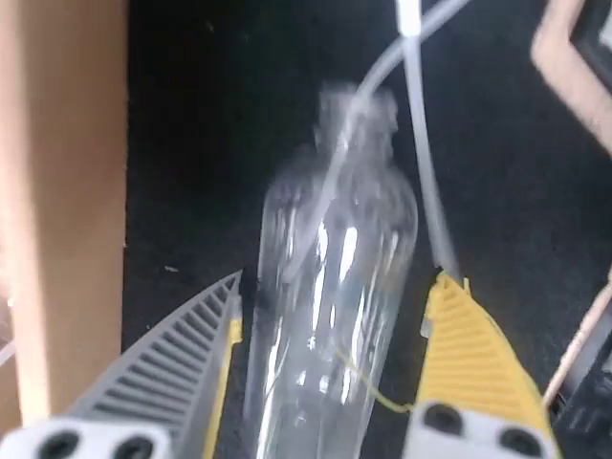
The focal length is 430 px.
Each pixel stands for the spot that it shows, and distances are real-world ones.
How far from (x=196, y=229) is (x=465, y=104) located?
0.10 metres

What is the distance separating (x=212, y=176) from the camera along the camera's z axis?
15.0 centimetres

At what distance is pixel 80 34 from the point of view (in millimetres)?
104

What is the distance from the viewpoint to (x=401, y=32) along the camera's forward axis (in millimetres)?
131

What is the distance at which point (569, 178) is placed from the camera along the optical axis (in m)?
0.14

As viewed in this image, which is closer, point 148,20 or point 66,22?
point 66,22

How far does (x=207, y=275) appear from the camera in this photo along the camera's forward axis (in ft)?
0.53

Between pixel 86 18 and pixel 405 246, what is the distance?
11.2 centimetres

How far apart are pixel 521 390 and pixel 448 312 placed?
3.0 centimetres

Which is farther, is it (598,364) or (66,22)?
(598,364)

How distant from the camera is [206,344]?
10.1cm

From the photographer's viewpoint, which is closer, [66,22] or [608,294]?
[66,22]

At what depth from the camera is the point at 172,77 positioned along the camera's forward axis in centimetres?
14.0

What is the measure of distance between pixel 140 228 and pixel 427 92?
10.9cm

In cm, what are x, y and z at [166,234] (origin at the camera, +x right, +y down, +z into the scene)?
(-4.7, 0.4, 15.8)

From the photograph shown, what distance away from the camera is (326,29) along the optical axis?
132 mm

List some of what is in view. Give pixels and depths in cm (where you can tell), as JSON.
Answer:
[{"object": "clear bottle", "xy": [331, 316]}, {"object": "black counter", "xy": [191, 142], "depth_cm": 14.6}, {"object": "cardboard box", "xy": [63, 191], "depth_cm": 10.5}]

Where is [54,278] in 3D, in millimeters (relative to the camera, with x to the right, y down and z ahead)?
(-58, 13, 105)
